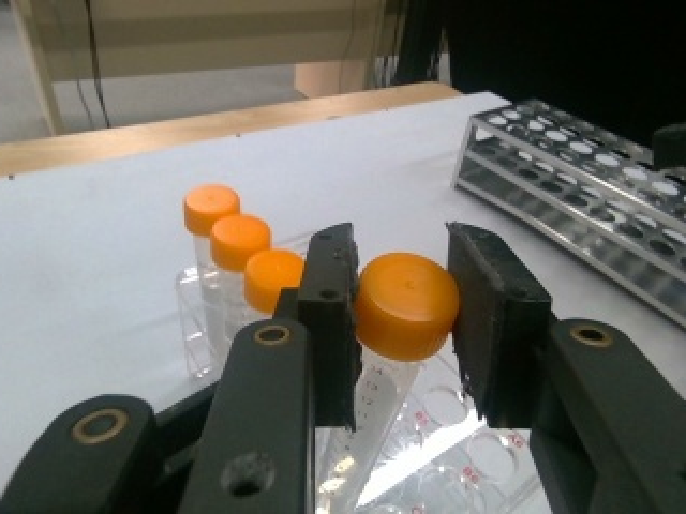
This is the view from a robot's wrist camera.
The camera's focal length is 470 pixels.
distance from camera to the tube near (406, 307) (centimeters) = 9.1
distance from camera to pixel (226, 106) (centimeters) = 216.6
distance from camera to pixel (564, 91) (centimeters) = 120.2
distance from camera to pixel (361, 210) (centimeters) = 39.8
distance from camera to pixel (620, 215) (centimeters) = 35.5
